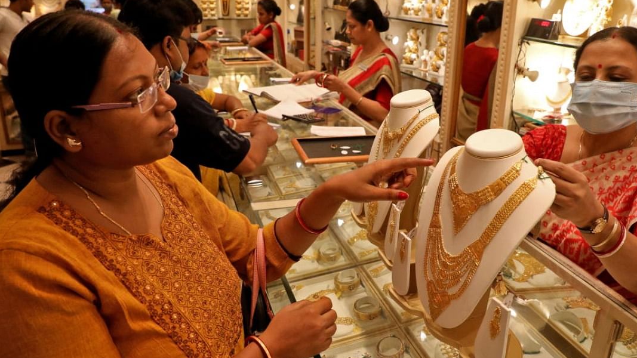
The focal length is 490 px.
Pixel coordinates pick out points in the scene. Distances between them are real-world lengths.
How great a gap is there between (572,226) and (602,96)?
13.2 inches

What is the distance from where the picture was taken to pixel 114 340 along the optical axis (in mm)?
748

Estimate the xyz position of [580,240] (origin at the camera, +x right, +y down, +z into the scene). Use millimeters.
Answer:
(640, 149, 1163)

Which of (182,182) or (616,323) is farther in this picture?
(182,182)

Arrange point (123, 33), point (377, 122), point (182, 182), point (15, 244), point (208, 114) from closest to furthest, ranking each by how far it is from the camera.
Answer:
point (15, 244)
point (123, 33)
point (182, 182)
point (208, 114)
point (377, 122)

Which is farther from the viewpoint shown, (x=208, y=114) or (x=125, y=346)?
(x=208, y=114)

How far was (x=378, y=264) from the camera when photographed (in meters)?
1.23

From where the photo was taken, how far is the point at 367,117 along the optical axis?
101 inches

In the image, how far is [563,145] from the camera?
1.43 meters

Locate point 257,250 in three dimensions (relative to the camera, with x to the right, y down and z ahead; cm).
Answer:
(-14, 16, 112)

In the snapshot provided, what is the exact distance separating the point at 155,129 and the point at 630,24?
2273mm

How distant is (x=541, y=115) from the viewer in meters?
2.76

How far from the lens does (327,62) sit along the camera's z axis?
5.60 meters

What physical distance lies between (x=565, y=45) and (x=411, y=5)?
5.32 feet

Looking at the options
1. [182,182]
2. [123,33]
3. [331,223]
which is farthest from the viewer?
[331,223]

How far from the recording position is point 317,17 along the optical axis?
18.1 ft

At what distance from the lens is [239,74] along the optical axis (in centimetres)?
357

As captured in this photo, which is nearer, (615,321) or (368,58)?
(615,321)

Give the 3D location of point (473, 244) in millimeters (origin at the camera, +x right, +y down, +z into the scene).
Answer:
(263, 112, 819)

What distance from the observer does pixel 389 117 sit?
116 centimetres

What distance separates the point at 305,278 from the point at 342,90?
1518 millimetres

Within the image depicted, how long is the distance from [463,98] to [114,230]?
2.80 m

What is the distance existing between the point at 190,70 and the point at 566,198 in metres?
2.02
